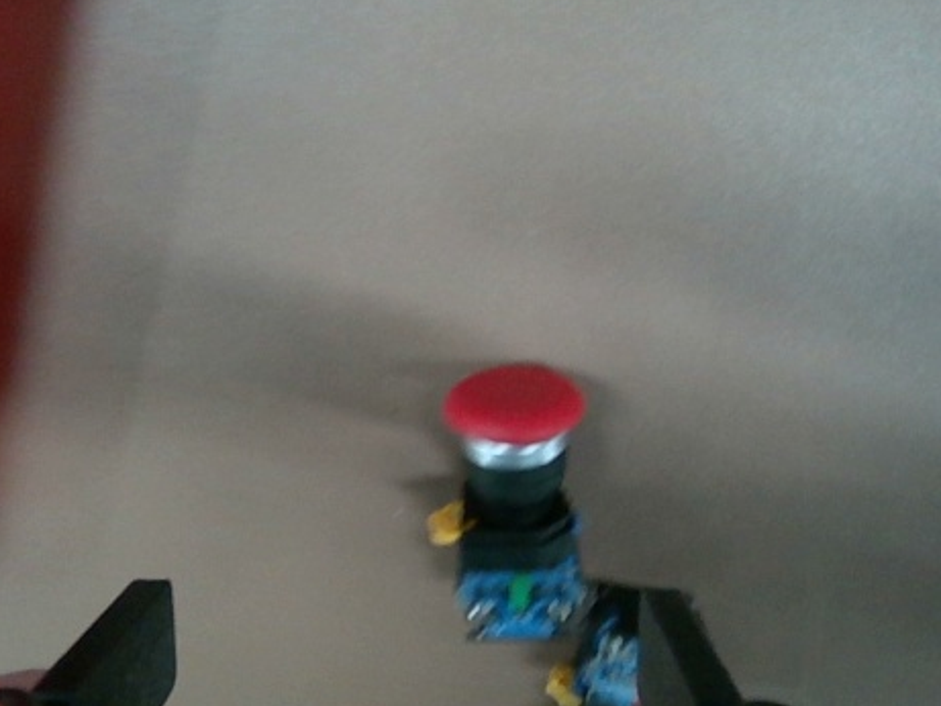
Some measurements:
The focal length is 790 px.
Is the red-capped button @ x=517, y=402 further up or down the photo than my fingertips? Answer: The red-capped button @ x=517, y=402 is further up in the photo.
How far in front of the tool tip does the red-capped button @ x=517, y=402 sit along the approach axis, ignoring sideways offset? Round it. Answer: Close to 0.06m.
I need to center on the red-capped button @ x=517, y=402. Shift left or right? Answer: Should be right.
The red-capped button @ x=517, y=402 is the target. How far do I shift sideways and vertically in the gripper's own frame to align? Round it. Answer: The gripper should go 0.03m to the right and 0.04m up.
